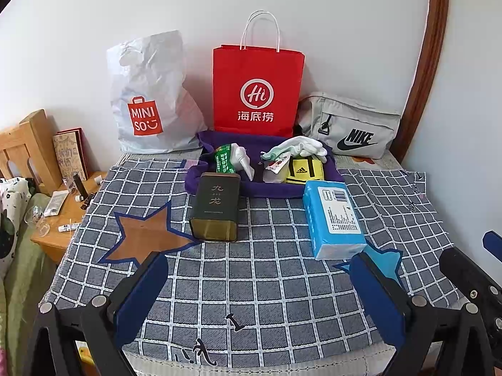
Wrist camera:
The photo shows the white Miniso bag at (147, 96), relative to the red paper bag at (258, 89), on the left.
In the image, the grey Nike pouch is, relative to the green packet, on the right.
Toward the dark tea tin at (214, 206), the red paper bag at (258, 89) must move in the image in this vertical direction: down.
from the camera's view, the white Miniso bag at (147, 96) is, relative to the blue tissue pack, on the left.
Which way the purple fabric tray at (251, 189) moves to reach the grey Nike pouch, left or right in the image: right.
The side of the image the grey Nike pouch must move toward to reach the dark tea tin at (214, 206) is the left.
Sliding the green packet over to the red paper bag at (258, 89) would move it in the image in this vertical direction: up.
